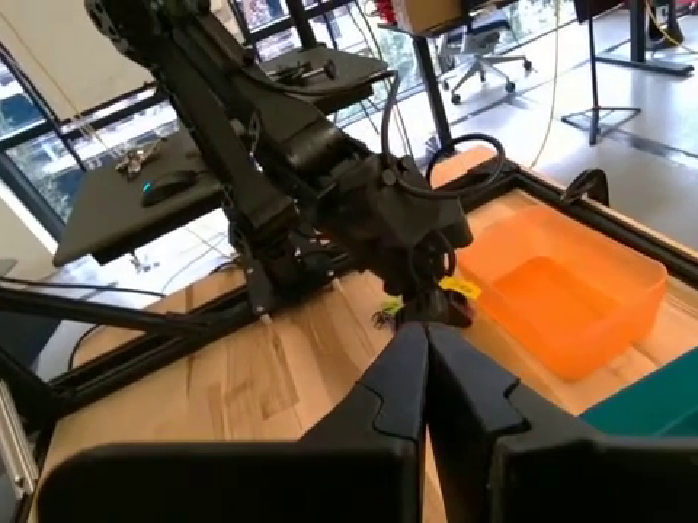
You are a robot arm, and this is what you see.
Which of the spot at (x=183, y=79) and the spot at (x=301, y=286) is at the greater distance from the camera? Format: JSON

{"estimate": "spot at (x=301, y=286)"}

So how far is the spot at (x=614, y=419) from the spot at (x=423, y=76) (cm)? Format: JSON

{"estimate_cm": 257.3}

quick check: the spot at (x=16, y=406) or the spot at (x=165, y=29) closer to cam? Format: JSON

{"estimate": "spot at (x=165, y=29)"}

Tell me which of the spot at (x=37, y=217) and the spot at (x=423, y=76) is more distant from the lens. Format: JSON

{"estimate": "spot at (x=37, y=217)"}

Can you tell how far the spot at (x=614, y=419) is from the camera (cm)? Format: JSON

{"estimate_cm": 33.3}

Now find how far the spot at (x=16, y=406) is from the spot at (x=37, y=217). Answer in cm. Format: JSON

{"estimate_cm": 327.9}

